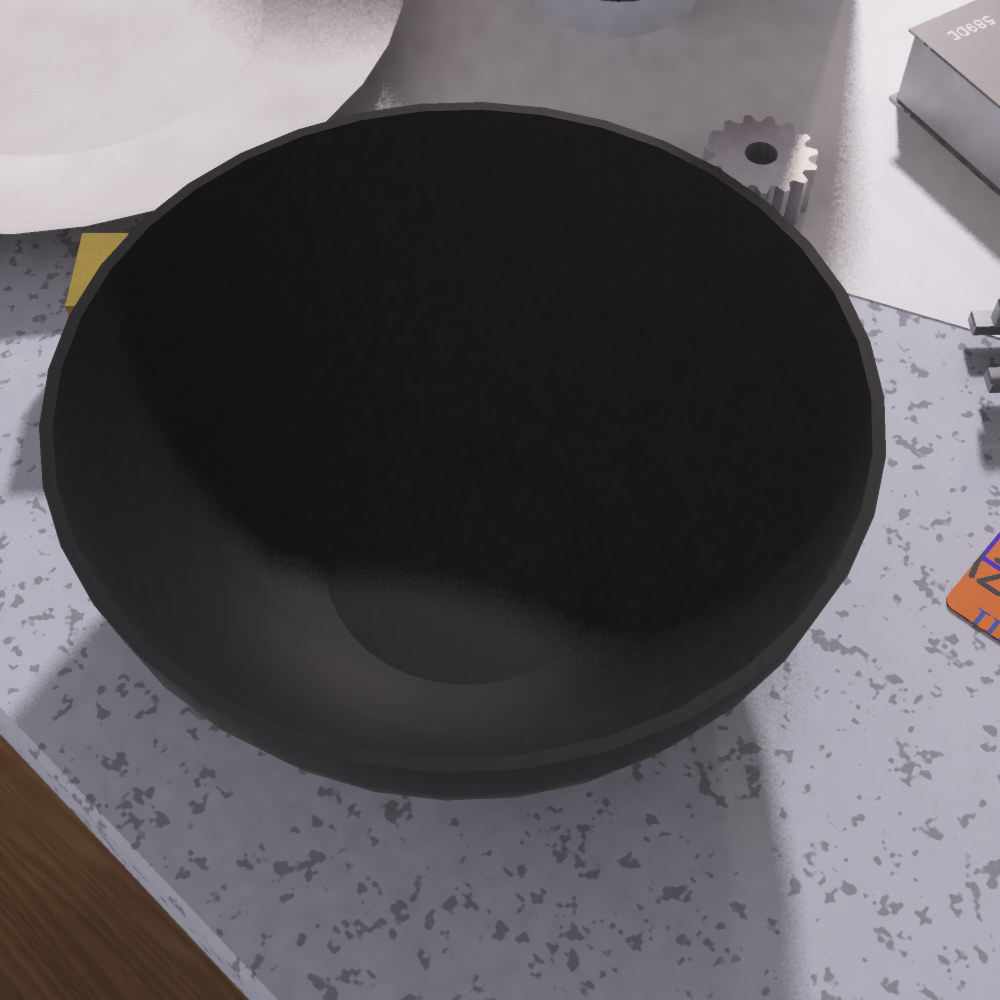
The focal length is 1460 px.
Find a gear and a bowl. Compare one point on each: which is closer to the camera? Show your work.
Gear: pixel (766, 162), depth ≈ 47.0 cm
Bowl: pixel (463, 446), depth ≈ 41.4 cm
Compare the depths: 41.4 < 47.0
Answer: bowl
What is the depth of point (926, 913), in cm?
34.3
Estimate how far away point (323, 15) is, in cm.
50.8
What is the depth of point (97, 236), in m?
0.420
